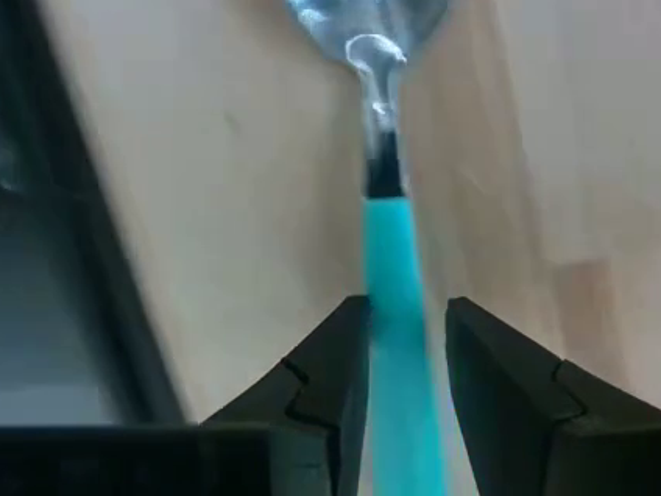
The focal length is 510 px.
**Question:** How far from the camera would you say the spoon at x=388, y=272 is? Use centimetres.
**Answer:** Approximately 11 cm.

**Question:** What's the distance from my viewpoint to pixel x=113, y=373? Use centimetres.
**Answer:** About 14 cm.

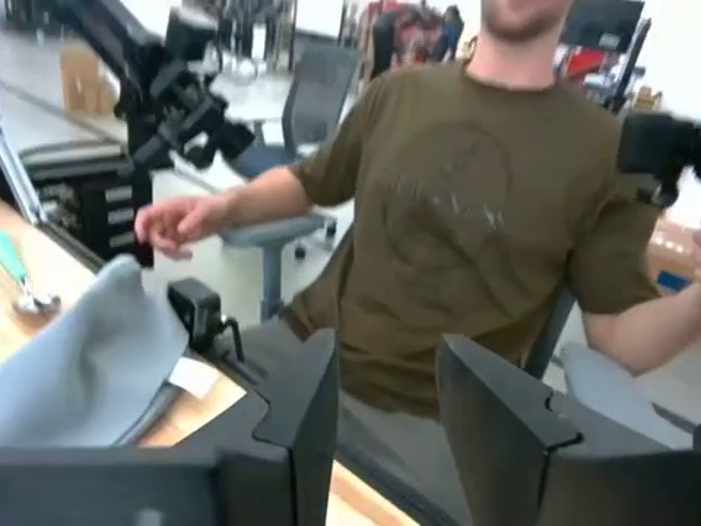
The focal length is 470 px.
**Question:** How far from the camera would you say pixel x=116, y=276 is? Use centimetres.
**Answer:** Approximately 41 cm.

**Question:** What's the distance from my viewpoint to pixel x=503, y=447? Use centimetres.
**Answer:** About 7 cm.

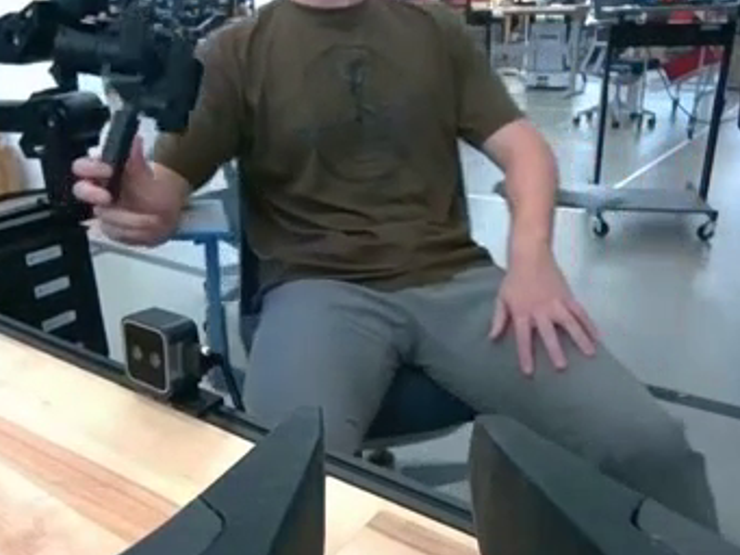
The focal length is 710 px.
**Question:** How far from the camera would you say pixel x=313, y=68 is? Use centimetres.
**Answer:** Approximately 82 cm.

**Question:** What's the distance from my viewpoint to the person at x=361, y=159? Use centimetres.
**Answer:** About 83 cm.

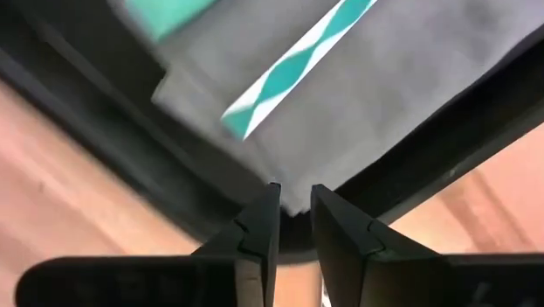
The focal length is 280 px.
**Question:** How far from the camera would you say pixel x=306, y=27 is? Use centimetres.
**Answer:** Approximately 12 cm.

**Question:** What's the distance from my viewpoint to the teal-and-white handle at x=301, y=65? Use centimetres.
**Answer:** About 12 cm.

